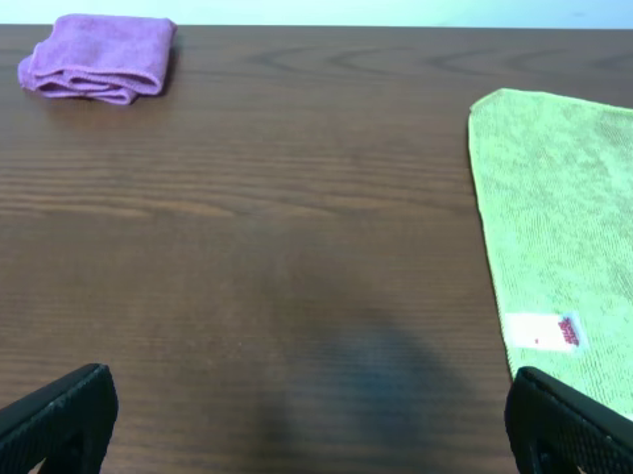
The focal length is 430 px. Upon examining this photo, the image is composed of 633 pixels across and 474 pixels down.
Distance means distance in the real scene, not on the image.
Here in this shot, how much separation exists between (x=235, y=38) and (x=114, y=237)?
1.100 ft

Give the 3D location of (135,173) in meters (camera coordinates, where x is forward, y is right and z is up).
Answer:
(0.340, -0.145, 0.051)

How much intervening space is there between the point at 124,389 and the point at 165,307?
0.052 m

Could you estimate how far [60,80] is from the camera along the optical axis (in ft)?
1.277

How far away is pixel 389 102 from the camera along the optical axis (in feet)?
1.396

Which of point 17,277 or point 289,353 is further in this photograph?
point 17,277

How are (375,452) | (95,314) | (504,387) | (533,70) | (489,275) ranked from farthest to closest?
(533,70)
(489,275)
(95,314)
(504,387)
(375,452)

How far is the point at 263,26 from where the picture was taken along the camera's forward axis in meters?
0.544

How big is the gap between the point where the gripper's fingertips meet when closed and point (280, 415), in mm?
133

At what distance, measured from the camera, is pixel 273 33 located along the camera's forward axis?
1.744ft

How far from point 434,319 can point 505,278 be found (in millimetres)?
61

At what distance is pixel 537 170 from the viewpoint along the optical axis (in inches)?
14.04

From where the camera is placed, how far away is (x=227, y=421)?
0.212m

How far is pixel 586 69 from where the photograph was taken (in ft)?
1.597

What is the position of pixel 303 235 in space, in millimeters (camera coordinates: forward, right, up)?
(300, -9, 1)

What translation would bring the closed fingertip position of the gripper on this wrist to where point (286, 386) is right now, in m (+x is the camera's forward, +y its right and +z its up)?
(0.130, -0.013, -0.045)

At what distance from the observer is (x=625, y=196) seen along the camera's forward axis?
0.338 meters

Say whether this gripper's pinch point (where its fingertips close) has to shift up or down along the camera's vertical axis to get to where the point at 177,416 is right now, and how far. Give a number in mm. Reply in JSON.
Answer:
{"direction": "down", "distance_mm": 56}

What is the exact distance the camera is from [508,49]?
20.37 inches

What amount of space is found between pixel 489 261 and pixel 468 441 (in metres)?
0.122

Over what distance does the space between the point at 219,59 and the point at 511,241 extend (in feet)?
1.199

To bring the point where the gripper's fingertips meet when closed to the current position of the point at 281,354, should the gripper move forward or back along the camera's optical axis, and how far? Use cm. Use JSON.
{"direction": "forward", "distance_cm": 14.2}

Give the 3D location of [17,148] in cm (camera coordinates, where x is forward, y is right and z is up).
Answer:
(35.8, -25.5, 7.6)

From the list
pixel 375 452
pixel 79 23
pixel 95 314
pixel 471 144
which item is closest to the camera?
pixel 375 452

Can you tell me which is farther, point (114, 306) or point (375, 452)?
point (114, 306)

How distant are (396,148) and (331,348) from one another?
0.201 m

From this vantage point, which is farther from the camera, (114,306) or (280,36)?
(280,36)
